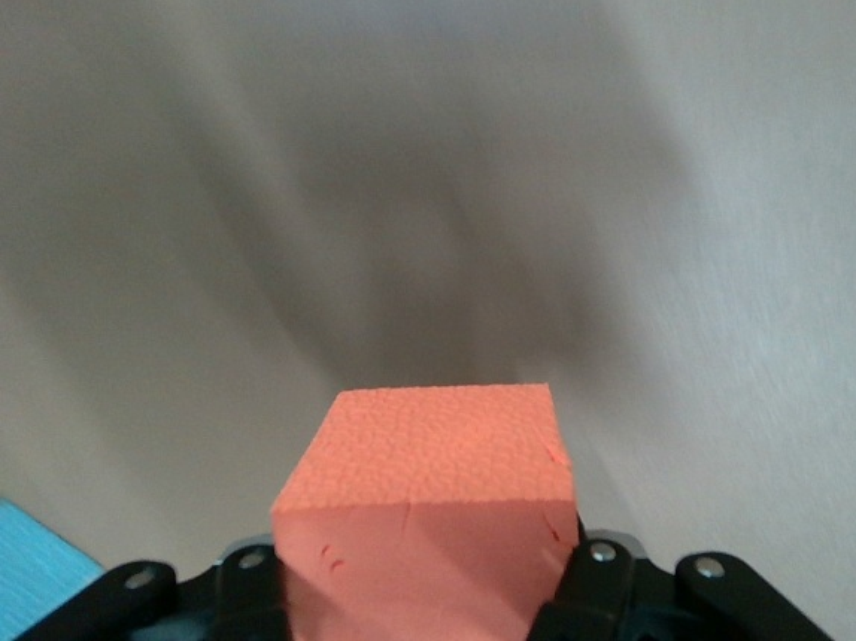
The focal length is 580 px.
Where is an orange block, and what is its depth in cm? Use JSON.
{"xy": [425, 510], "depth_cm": 11.2}
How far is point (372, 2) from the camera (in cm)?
18.4
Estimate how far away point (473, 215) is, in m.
0.19
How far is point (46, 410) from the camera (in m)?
0.24
